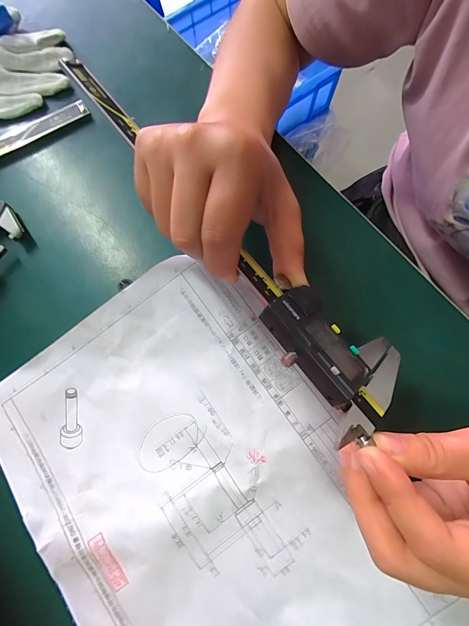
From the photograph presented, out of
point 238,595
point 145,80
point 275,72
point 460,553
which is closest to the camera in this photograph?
point 460,553

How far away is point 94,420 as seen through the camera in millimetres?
216

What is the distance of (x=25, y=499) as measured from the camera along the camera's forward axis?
0.672ft

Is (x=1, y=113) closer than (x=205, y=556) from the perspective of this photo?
No

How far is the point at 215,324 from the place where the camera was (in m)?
0.22

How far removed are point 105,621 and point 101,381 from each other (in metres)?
0.14

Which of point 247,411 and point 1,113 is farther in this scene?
point 1,113

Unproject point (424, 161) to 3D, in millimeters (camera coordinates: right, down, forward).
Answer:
(133, -106, 220)

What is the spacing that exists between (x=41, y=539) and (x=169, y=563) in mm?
82

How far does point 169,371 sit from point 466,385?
21.0cm

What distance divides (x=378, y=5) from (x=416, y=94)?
0.05 m

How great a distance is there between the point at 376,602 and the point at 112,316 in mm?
242

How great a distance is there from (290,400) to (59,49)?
359 millimetres

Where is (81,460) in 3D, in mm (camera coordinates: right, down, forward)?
(-103, 99, 211)

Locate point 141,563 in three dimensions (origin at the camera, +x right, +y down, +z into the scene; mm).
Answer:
(-58, 155, 195)

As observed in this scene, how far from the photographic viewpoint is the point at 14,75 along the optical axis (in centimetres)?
27.4

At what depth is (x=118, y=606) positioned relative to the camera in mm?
192

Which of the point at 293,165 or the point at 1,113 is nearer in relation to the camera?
the point at 293,165

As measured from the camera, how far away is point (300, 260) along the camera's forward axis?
0.18 meters

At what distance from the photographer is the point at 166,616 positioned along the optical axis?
0.626 feet

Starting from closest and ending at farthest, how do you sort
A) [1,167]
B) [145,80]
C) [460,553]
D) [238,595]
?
[460,553]
[238,595]
[1,167]
[145,80]

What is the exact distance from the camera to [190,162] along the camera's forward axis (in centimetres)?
14.2

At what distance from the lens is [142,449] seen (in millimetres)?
211
